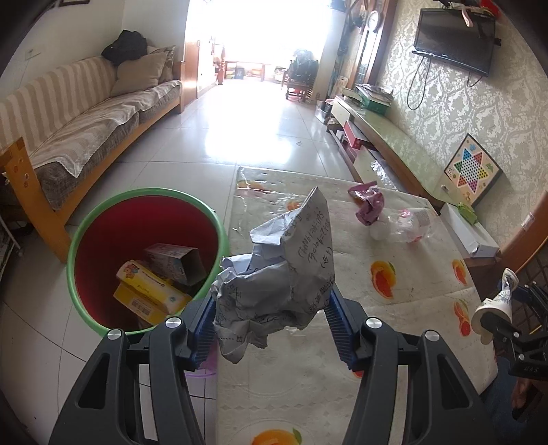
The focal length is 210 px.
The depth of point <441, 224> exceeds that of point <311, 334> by 0.208 metres.
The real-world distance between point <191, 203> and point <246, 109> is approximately 2.240 metres.
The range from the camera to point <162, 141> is 1.347 metres.
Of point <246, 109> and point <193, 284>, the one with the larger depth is point <246, 109>.
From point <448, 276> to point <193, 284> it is 0.482 metres.
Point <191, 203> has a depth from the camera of 0.305 metres.
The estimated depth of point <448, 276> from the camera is 0.316 metres.
